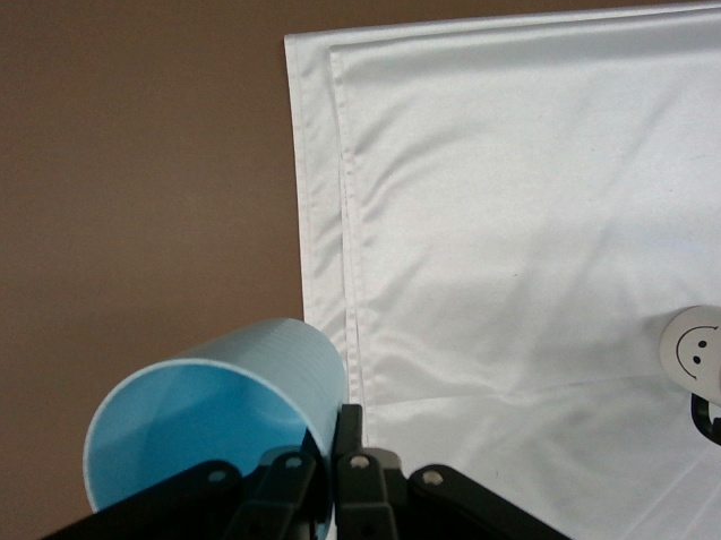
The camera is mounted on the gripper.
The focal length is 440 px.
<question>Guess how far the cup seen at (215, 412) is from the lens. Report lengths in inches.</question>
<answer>Around 7.6 in.</answer>
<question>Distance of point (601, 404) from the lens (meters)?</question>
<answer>Around 0.448 m.</answer>
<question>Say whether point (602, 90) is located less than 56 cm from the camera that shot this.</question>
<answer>Yes.</answer>
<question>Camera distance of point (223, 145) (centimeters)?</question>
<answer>Around 43.5 cm.</answer>
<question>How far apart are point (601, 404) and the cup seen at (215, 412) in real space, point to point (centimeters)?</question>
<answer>Around 41.2 cm.</answer>
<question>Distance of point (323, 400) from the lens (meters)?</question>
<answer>Around 0.144 m.</answer>
